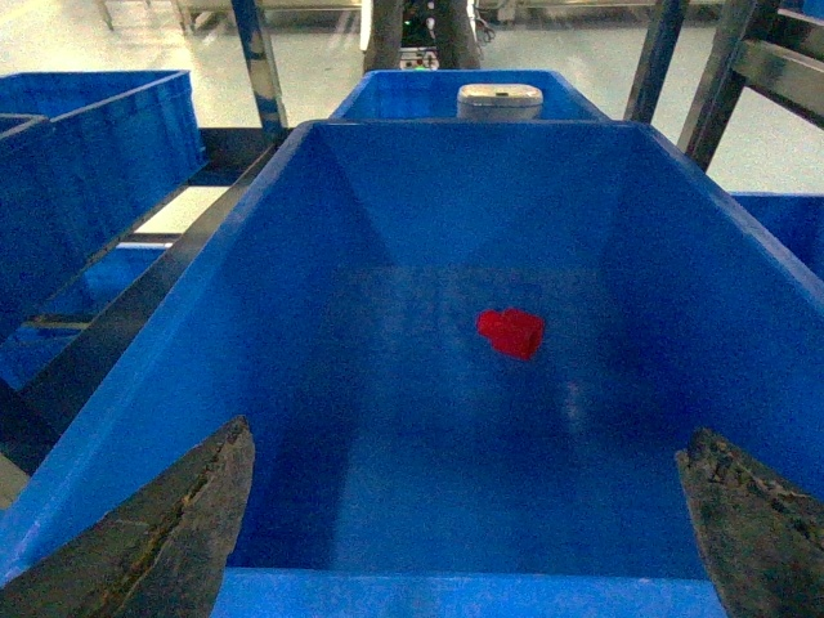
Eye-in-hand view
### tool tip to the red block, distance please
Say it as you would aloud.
fifteen inches

